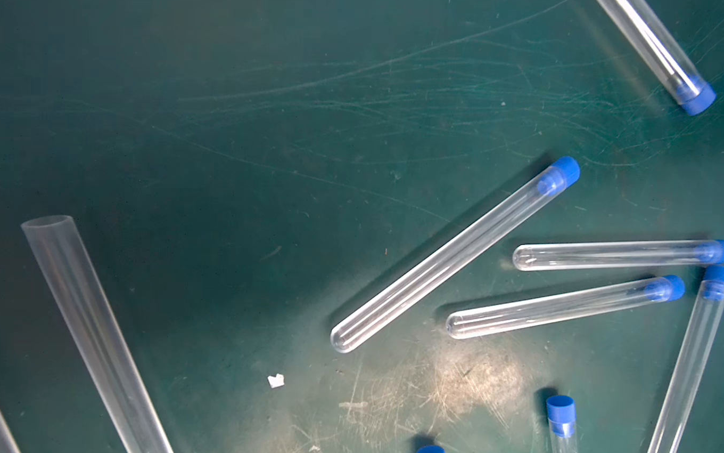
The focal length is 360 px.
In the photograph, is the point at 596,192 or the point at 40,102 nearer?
the point at 40,102

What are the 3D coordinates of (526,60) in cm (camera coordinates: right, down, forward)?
(9.0, -8.3, 19.8)

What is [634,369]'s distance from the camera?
8.19 inches

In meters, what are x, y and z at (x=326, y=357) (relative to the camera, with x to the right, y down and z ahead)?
(-0.018, 0.062, 0.175)

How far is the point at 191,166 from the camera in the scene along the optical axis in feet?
0.553

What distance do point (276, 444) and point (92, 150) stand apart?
0.472 ft

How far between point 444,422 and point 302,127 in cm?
16.2

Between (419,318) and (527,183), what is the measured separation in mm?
94

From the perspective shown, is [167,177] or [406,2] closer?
[167,177]

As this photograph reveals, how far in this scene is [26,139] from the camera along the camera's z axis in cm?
15.9

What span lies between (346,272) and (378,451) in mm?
91

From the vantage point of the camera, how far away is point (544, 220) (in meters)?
0.198

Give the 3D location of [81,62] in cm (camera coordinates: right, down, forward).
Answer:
(-10.9, -5.9, 16.4)

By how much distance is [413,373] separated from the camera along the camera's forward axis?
0.182 meters

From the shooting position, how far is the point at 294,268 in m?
0.174

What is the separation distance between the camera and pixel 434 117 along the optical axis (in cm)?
18.8

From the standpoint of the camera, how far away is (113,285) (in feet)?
0.530

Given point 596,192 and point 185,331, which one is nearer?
point 185,331

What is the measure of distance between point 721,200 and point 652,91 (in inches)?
3.55

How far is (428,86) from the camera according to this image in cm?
18.8

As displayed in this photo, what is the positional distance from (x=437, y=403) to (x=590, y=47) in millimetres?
208
